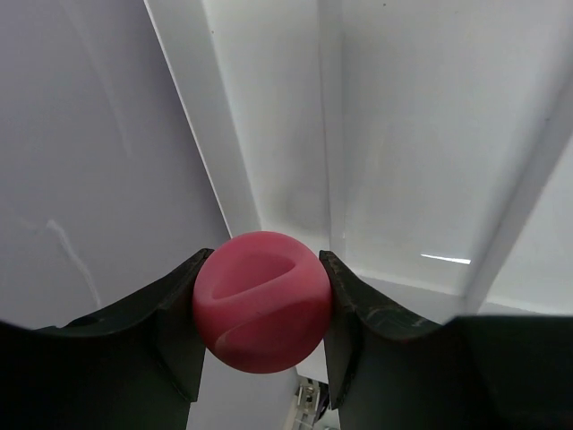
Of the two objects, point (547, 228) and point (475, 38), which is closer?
point (475, 38)

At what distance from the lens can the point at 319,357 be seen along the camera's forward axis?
1.615ft

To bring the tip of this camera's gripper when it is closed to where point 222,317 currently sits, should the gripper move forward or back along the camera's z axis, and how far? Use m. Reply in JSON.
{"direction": "back", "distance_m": 0.048}

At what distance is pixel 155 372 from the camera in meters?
0.077

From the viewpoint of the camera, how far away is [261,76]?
19.8 cm

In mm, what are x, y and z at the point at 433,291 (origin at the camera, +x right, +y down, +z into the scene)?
(129, 61, 293)

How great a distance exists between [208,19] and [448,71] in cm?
12.4

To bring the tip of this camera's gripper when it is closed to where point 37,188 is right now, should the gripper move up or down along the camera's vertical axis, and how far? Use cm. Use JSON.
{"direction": "up", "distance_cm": 2.9}

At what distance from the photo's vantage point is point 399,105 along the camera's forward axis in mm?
188

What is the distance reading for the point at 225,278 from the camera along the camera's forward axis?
110mm

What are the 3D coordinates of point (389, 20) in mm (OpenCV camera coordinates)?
(51, -91, 160)

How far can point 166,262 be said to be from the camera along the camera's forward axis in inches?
9.03

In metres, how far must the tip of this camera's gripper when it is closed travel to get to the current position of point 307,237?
0.141

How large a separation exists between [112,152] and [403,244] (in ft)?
0.671

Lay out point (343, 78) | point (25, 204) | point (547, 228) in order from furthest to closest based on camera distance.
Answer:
point (547, 228) → point (343, 78) → point (25, 204)

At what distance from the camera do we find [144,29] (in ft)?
0.573

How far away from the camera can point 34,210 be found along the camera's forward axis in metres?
0.142

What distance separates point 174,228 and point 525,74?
20.6cm

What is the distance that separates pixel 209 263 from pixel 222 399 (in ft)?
0.956

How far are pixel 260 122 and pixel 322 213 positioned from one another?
83 millimetres

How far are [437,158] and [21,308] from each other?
0.717ft

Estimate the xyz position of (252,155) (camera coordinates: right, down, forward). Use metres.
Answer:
(-0.019, -0.044, 0.247)

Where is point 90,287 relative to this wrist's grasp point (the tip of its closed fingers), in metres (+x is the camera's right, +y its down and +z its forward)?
(-0.089, 0.018, 0.026)

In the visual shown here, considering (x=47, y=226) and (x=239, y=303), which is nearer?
(x=239, y=303)

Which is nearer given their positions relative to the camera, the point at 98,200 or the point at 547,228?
the point at 98,200

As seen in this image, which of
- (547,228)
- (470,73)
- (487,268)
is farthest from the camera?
(487,268)

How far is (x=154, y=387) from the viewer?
76mm
